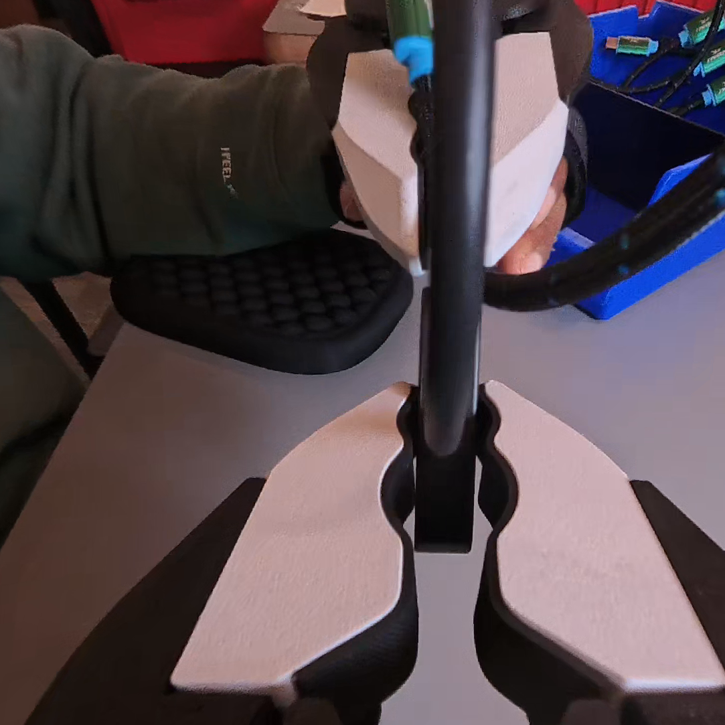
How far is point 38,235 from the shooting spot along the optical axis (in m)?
0.385

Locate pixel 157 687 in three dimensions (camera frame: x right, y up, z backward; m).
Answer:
(-0.023, -0.038, -0.063)

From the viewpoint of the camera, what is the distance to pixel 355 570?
0.247 feet

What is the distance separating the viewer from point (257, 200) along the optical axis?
346mm

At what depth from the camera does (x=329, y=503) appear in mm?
89

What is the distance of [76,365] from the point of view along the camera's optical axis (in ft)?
2.858

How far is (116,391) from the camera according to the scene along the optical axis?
1.067ft

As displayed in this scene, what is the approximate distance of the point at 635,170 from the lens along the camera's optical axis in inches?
16.15

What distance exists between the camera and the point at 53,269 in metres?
0.414

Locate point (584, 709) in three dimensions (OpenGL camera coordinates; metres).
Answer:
(0.025, -0.039, -0.052)

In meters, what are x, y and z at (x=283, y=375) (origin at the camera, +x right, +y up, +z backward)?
(-0.042, -0.011, -0.323)

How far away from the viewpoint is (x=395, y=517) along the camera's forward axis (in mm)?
92
